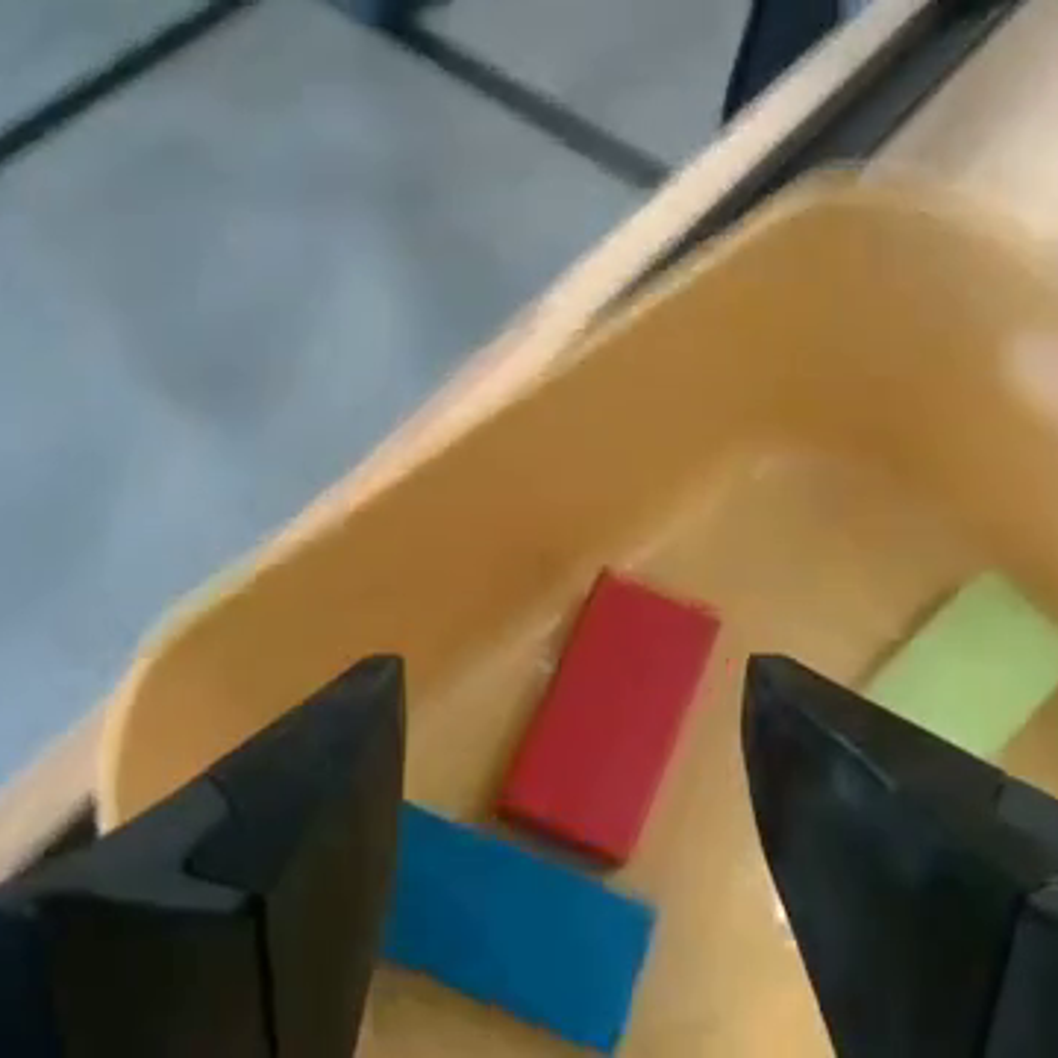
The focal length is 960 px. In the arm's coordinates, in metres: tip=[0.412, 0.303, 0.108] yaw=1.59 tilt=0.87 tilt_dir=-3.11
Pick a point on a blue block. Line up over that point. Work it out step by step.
Blue block: pixel (506, 927)
Where the gripper would land: (559, 864)
Gap right in the picture ≈ -0.010 m
Gap up in the picture ≈ -0.012 m
Picture right, in the arm's axes = (cos(yaw), sin(yaw)) = (cos(1.59), sin(1.59)) = (-0.019, 1.000)
Picture up, in the arm's axes = (-sin(yaw), cos(yaw)) = (-1.000, -0.019)
Move = gap right × picture right + gap up × picture up = -0.010 × (-0.019, 1.000) + (-0.012) × (-1.000, -0.019) = (0.012, -0.010) m
New position = tip + move = (0.412, 0.303) + (0.012, -0.010) = (0.424, 0.293) m
Distance to move = √(0.012² + (-0.010)²) = 0.016 m
Lined up before moving (within 0.02 m)? 0.016 < 0.02, so yes
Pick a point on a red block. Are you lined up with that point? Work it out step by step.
Red block: pixel (603, 724)
Where the gripper would land: (559, 864)
Gap right in the picture ≈ 0.011 m
Gap up in the picture ≈ 0.028 m
Picture right, in the arm's axes = (cos(yaw), sin(yaw)) = (cos(1.59), sin(1.59)) = (-0.019, 1.000)
Picture up, in the arm's axes = (-sin(yaw), cos(yaw)) = (-1.000, -0.019)
Move = gap right × picture right + gap up × picture up = 0.011 × (-0.019, 1.000) + 0.028 × (-1.000, -0.019) = (-0.028, 0.010) m
New position = tip + move = (0.412, 0.303) + (-0.028, 0.010) = (0.384, 0.313) m
Distance to move = √((-0.028)² + 0.010²) = 0.030 m
Lined up (within 0.02 m)? 0.030 ≥ 0.02, so no
